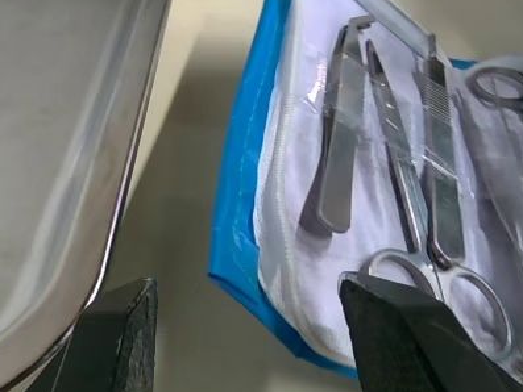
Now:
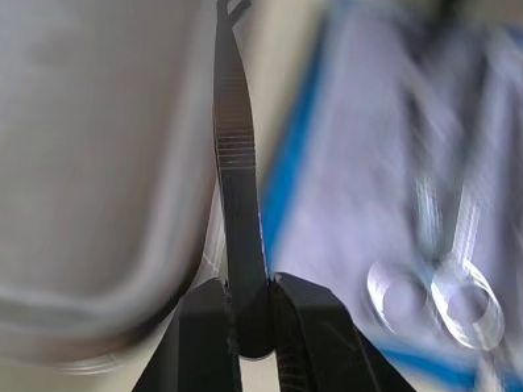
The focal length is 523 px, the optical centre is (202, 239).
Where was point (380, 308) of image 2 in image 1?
hidden
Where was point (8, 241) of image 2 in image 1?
out of view
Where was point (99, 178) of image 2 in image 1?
out of view
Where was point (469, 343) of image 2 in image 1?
hidden
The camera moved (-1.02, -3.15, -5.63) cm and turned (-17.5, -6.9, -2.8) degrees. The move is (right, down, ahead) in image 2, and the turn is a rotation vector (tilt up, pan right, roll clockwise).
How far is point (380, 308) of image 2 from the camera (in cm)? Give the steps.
Match in image 1: hidden, so can't triangulate
Depth: about 18.3 cm
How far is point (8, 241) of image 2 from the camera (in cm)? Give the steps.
Match in image 1: out of view, so can't triangulate
Depth: about 21.7 cm
